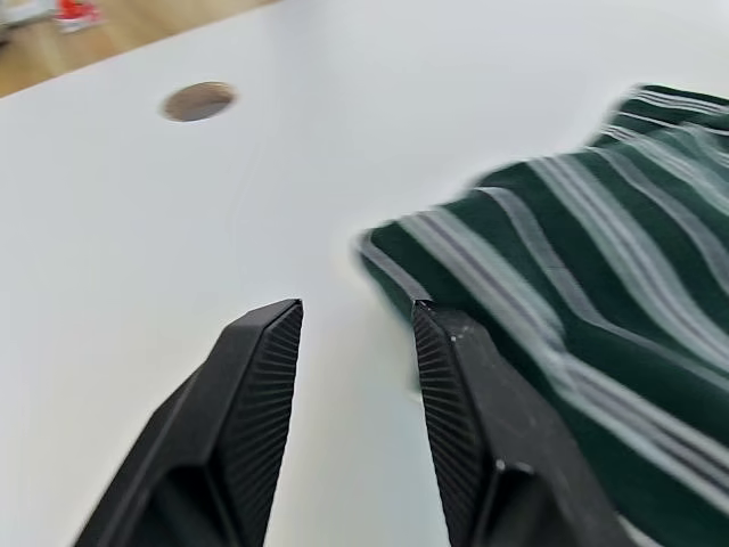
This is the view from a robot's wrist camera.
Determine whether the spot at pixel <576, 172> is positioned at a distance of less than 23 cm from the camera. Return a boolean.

true

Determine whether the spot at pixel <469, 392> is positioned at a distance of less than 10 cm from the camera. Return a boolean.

true

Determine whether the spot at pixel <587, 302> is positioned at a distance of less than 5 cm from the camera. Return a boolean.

false

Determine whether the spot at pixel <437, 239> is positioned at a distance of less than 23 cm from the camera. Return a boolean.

true

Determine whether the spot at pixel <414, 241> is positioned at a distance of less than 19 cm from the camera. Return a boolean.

true

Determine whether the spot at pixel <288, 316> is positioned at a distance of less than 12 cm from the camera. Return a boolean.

true

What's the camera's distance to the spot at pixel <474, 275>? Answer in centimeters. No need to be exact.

about 10 cm

